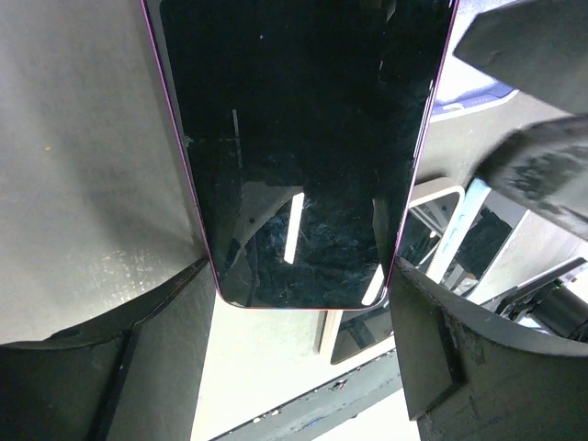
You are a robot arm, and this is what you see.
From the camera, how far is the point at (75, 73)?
8.7 centimetres
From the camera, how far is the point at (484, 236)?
25.6 centimetres
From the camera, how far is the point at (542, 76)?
10.4 centimetres
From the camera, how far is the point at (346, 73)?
9.0 centimetres
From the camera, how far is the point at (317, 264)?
13.8 centimetres
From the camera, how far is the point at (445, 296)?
9.9 centimetres
